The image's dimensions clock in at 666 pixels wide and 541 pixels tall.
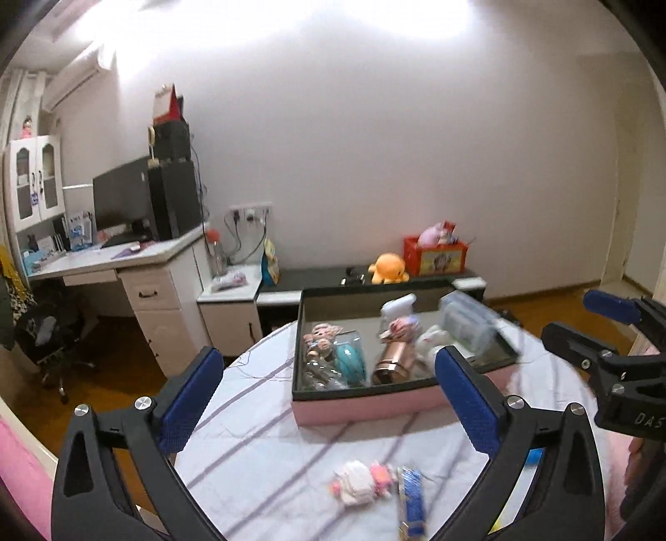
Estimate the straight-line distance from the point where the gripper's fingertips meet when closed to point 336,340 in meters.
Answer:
0.197

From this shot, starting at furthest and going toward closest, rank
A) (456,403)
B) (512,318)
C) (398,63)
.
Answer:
(512,318) → (398,63) → (456,403)

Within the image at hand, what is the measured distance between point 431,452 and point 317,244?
50.61 inches

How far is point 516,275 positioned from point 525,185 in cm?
68.8

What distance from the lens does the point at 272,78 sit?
1.049 meters

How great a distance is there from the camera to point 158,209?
97.1 cm

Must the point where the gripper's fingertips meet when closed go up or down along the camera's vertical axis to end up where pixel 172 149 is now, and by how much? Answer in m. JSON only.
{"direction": "up", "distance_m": 0.620}

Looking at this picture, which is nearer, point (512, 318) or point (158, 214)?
point (158, 214)

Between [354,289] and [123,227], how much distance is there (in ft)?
5.209

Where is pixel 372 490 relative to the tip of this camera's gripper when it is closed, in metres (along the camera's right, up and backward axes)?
(0.040, -0.150, -0.028)

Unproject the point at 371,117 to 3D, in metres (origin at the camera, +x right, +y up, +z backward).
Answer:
(0.235, 0.826, -1.161)

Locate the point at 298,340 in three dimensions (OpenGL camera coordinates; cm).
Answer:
(-3.6, -8.5, -32.1)

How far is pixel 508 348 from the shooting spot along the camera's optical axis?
26.1cm

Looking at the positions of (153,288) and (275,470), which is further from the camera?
(153,288)

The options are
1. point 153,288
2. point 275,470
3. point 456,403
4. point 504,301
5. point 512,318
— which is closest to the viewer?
point 456,403

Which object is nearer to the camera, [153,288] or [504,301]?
[153,288]

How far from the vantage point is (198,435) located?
8.92 inches

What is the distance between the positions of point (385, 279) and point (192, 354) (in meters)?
1.005

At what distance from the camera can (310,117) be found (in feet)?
3.780

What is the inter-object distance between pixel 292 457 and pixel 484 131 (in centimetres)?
175.6

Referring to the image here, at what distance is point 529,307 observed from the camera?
1575 mm

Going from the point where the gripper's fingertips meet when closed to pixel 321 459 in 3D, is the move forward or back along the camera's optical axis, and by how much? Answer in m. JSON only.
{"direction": "forward", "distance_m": 0.080}

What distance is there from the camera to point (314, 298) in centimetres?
44.2

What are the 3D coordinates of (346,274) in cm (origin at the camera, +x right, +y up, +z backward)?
(10.5, -0.2, -135.1)

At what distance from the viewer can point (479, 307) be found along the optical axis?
11.78 inches

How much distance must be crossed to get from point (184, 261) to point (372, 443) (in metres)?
1.075

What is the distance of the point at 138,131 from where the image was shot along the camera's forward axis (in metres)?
1.082
